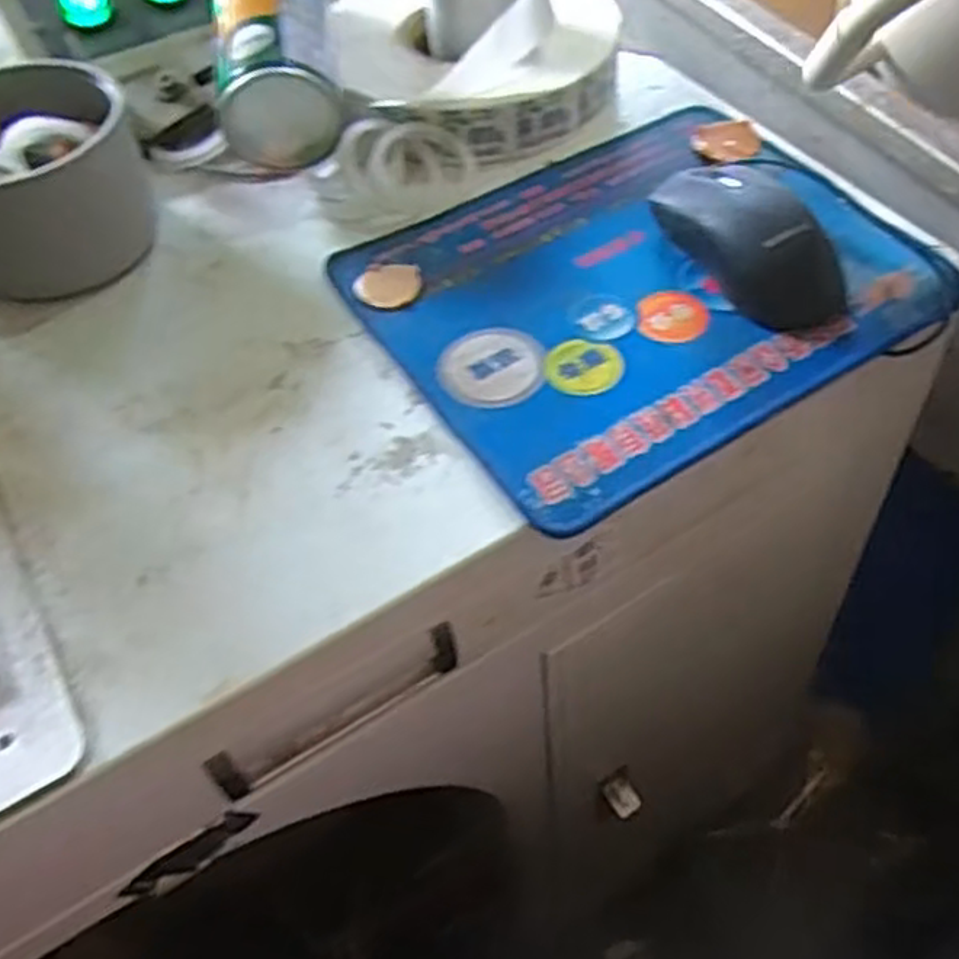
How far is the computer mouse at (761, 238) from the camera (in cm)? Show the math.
Opposite edges: (684, 170), (833, 324)
Physical span ~ 10.6 cm
Span in pixels = sqrt((833 - 684)**2 + (324 - 170)**2) = 214 px
Focal length ~ 970 px
Depth = focal length * physical span / span in pixels = 970 * 10.6 / 214 = 48.0 cm
